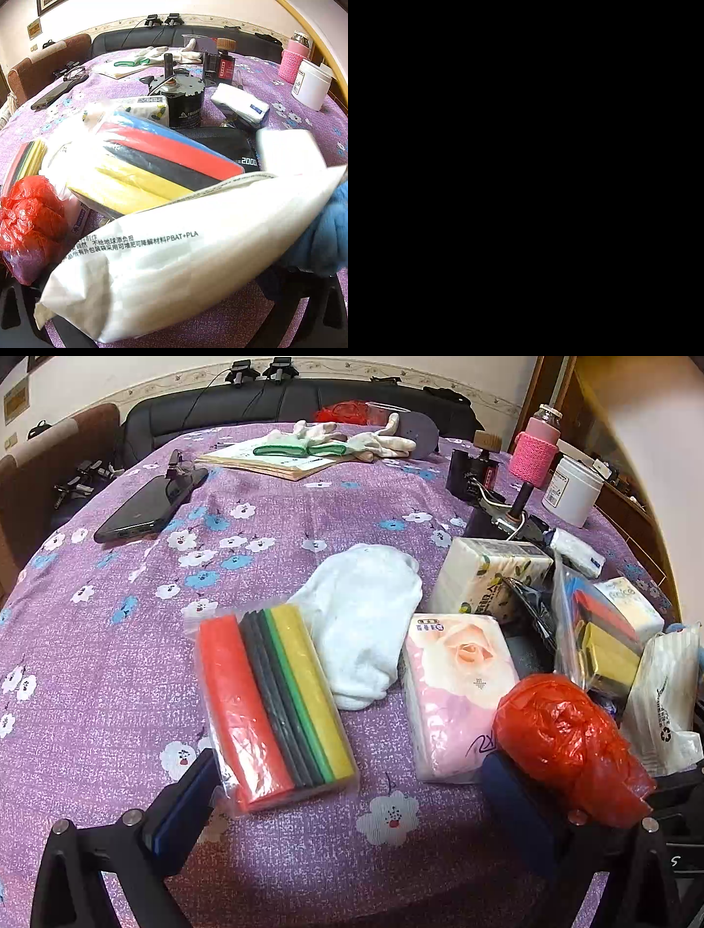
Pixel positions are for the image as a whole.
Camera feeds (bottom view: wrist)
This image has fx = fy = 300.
Q: Nearer to camera: the white sock located at x=362, y=619, or the crumpled red bag located at x=568, y=736? Tell me briefly.
A: the crumpled red bag
Q: Using depth, how far is the pink tissue pack located at x=455, y=692 from the purple flowered desk located at x=112, y=628? Tell me briefly.
A: Roughly 19.2 cm in a straight line.
Q: Measure the white sock located at x=362, y=619 to the leaf-print tissue pack located at x=490, y=574, straight line. Tell me briefly.
A: Roughly 6.6 cm in a straight line.
